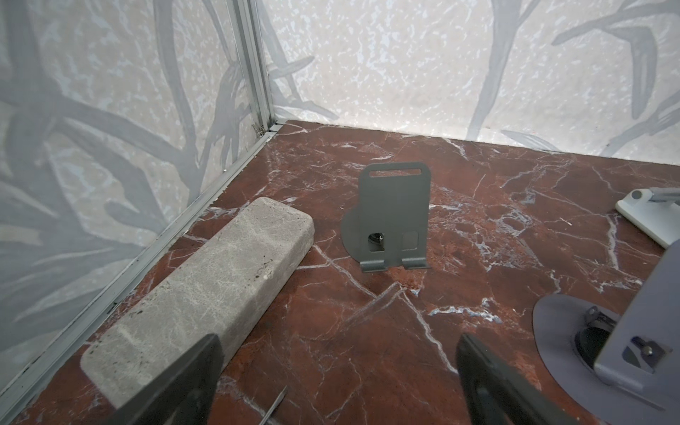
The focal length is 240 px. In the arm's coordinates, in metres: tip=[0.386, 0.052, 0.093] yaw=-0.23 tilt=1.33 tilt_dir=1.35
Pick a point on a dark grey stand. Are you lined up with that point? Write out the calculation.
Dark grey stand: at (393, 217)
Going straight down, the gripper lands at: (338, 408)
Error right in the picture: about 0.046 m
Error up in the picture: about 0.108 m
Picture right, in the arm's axes = (cos(yaw), sin(yaw)) = (cos(-0.23), sin(-0.23)) = (0.974, -0.228)
Picture up, in the arm's axes = (-sin(yaw), cos(yaw)) = (0.228, 0.974)
Move = error right * picture right + error up * picture up = 0.046 * (0.974, -0.228) + 0.108 * (0.228, 0.974) = (0.069, 0.095) m
Target = tip + move = (0.386, 0.052) + (0.069, 0.095) = (0.455, 0.147) m
Length of the move = sqrt(0.069^2 + 0.095^2) = 0.117 m
Lined up (within 0.02 m)? 0.117 >= 0.02, so no
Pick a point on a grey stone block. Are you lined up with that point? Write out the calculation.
Grey stone block: at (205, 280)
Going straight down, the gripper lands at: (338, 408)
Error right in the picture: about -0.096 m
Error up in the picture: about 0.063 m
Picture right, in the arm's axes = (cos(yaw), sin(yaw)) = (cos(-0.23), sin(-0.23)) = (0.974, -0.228)
Picture up, in the arm's axes = (-sin(yaw), cos(yaw)) = (0.228, 0.974)
Move = error right * picture right + error up * picture up = -0.096 * (0.974, -0.228) + 0.063 * (0.228, 0.974) = (-0.079, 0.083) m
Target = tip + move = (0.386, 0.052) + (-0.079, 0.083) = (0.307, 0.135) m
Length of the move = sqrt((-0.079)^2 + 0.083^2) = 0.115 m
Lined up (within 0.02 m)? 0.115 >= 0.02, so no
